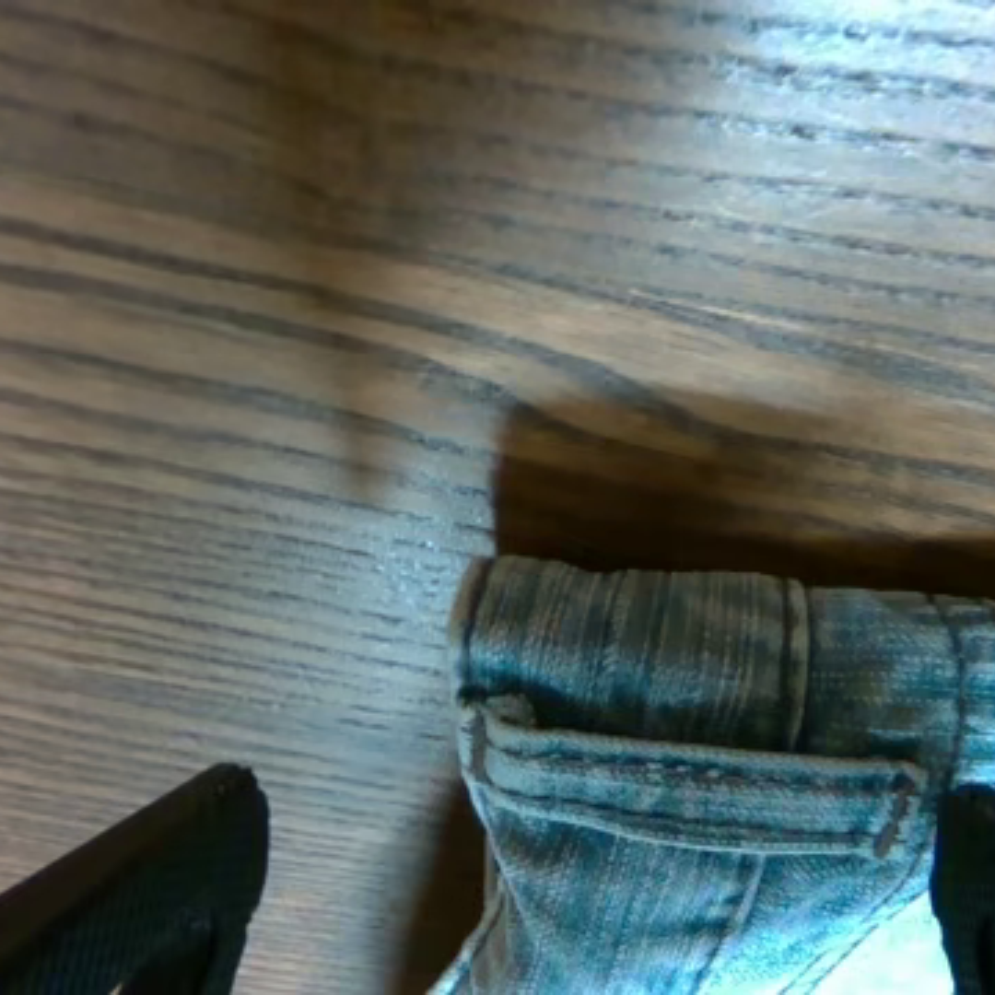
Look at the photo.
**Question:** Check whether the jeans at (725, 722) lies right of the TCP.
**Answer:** yes

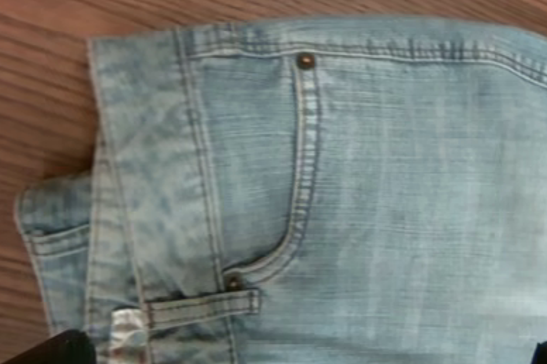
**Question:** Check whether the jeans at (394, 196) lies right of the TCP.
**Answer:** yes

